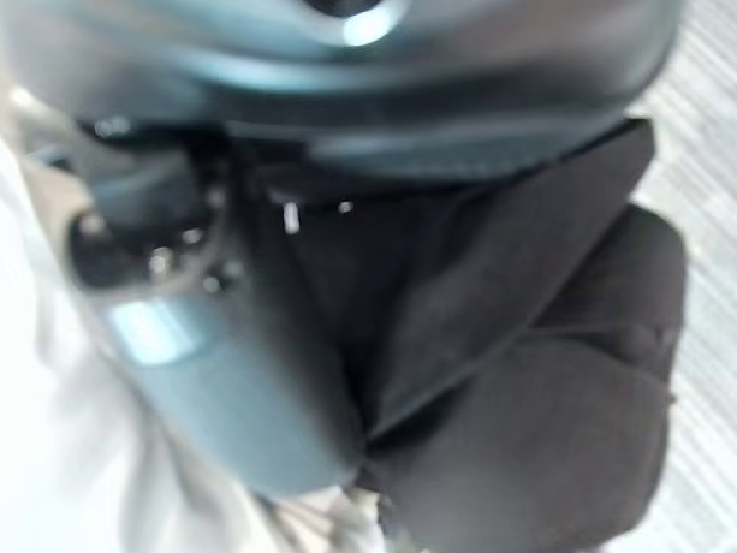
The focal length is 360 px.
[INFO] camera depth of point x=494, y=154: 6.9 centimetres
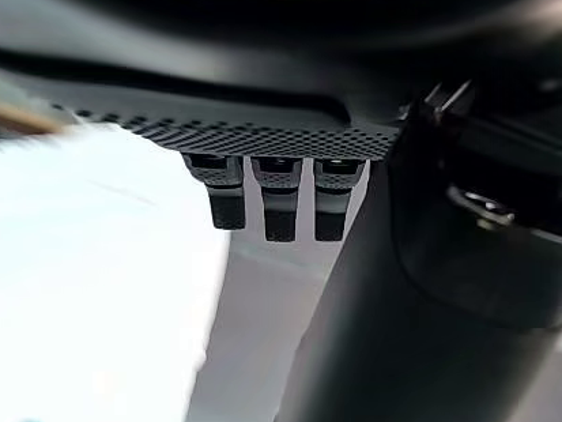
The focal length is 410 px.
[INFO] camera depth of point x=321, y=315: 8.9 centimetres
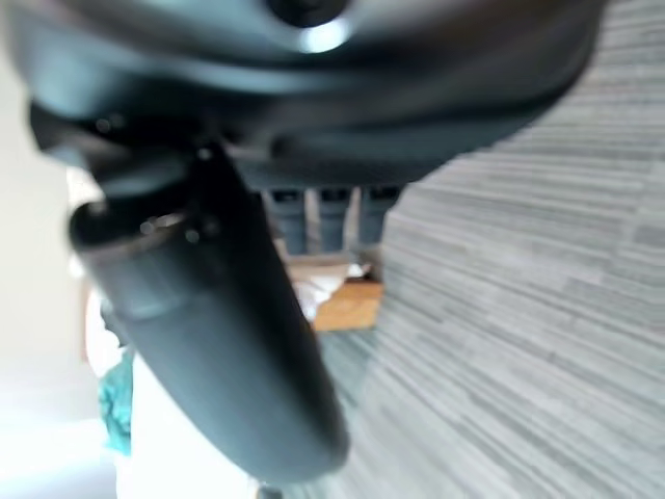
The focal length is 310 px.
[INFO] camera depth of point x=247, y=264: 6.6 centimetres
